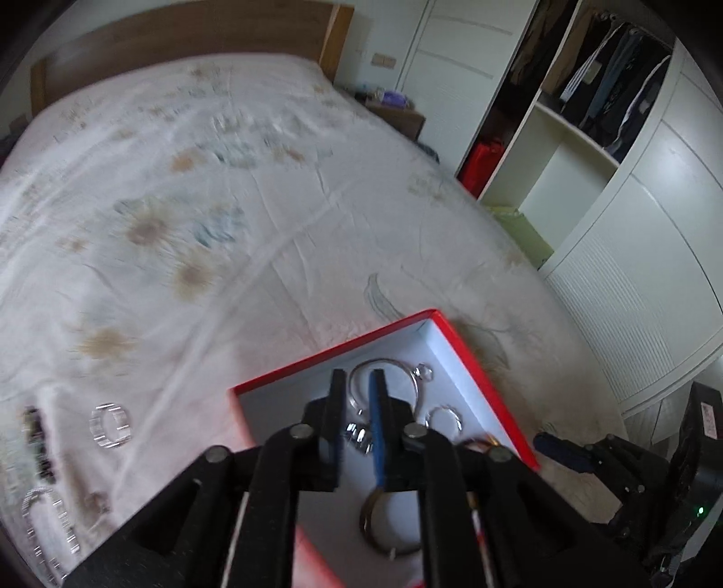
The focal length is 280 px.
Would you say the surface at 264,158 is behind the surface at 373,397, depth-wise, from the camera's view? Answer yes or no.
yes

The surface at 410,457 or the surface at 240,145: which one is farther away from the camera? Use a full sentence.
Out of the surface at 410,457 and the surface at 240,145, the one further from the camera is the surface at 240,145.

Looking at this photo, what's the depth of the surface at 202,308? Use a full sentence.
The surface at 202,308 lies at roughly 23.2 cm from the camera.

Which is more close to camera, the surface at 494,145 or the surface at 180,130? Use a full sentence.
From the camera's viewpoint, the closer of the surface at 494,145 and the surface at 180,130 is the surface at 180,130.

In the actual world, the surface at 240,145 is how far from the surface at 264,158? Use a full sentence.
A straight line from the surface at 240,145 to the surface at 264,158 would be 8.2 cm long.

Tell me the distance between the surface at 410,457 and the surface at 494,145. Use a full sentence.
From the surface at 410,457 to the surface at 494,145 it is 164.8 cm.

